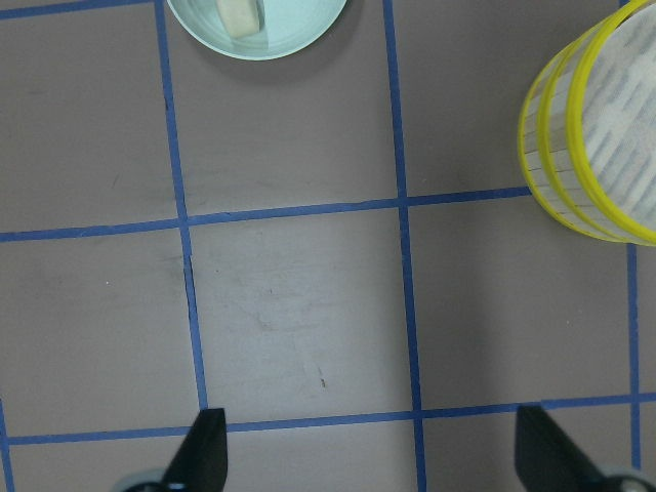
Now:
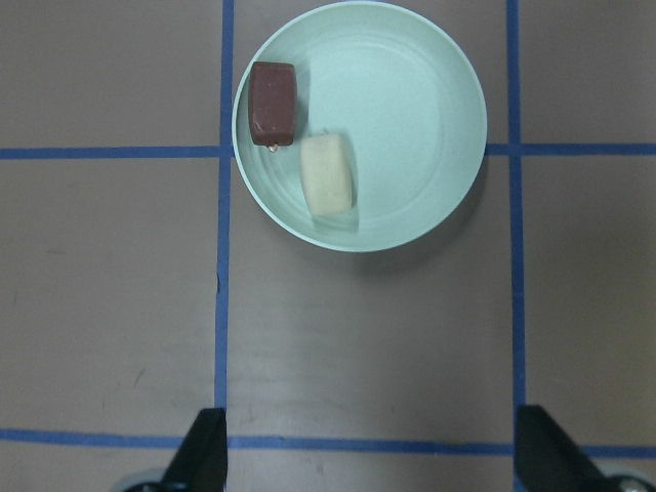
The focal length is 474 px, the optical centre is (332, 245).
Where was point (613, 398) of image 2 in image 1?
[468, 156]
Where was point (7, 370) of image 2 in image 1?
[13, 188]
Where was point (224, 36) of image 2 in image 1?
out of view
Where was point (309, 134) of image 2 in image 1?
out of view
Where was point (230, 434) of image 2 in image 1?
[189, 215]
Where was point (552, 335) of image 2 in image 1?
[421, 115]
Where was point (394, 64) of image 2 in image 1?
out of view
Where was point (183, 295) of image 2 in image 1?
[140, 115]
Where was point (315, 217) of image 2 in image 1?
[233, 41]
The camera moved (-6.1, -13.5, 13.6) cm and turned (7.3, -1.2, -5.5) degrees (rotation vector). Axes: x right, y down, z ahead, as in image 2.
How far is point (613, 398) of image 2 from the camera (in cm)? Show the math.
Match in image 1: (468, 156)
Lens distortion: small
With the camera's turn undone = (468, 156) rotated by (-7.3, 1.2, 5.5) degrees = (482, 231)
Shift in y = 231 - 398 = -167 px
Pixels from centre = 231 - 245 = -14 px
Depth = (focal length * move down - pixels from centre * move ahead) / shift = (474 * (-13.5) - (-14) * 13.6) / (-167) = (-6399 - (-190.4)) / (-167) = -6208.6 / (-167) = 37.2 cm
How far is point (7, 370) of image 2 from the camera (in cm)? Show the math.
Match in image 1: (13, 188)
Lens distortion: small
With the camera's turn undone = (13, 188) rotated by (-7.3, 1.2, 5.5) degrees = (34, 220)
Shift in y = 220 - 370 = -150 px
Pixels from centre = 220 - 245 = -25 px
Depth = (focal length * move down - pixels from centre * move ahead) / shift = (474 * (-13.5) - (-25) * 13.6) / (-150) = (-6399 - (-340)) / (-150) = -6059 / (-150) = 40.4 cm
